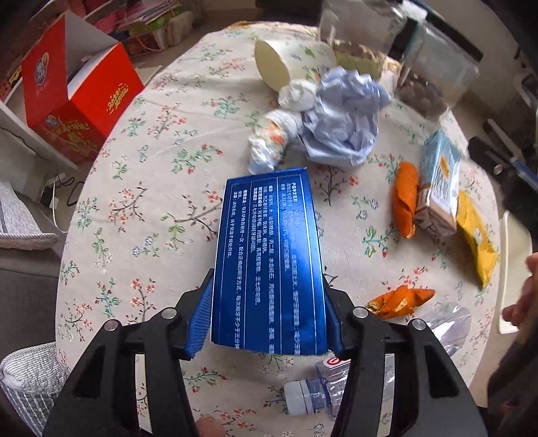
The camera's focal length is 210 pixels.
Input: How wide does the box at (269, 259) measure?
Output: ~55 millimeters.
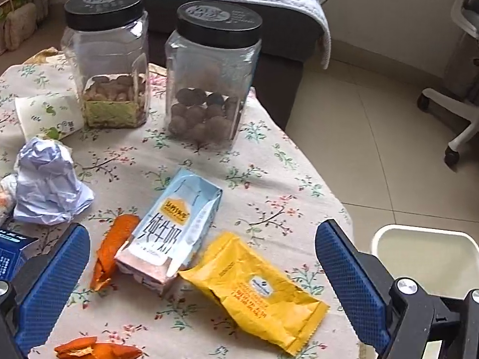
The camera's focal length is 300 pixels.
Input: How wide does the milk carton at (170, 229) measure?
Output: ~60 millimeters.
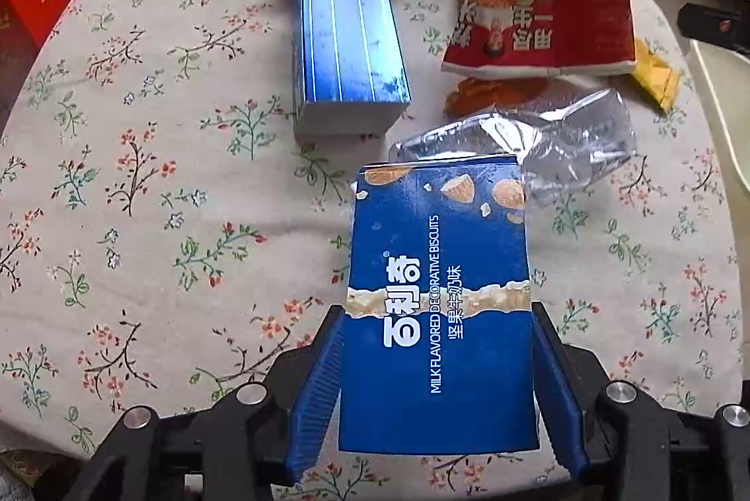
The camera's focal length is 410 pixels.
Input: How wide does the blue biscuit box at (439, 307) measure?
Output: ~55 millimeters.
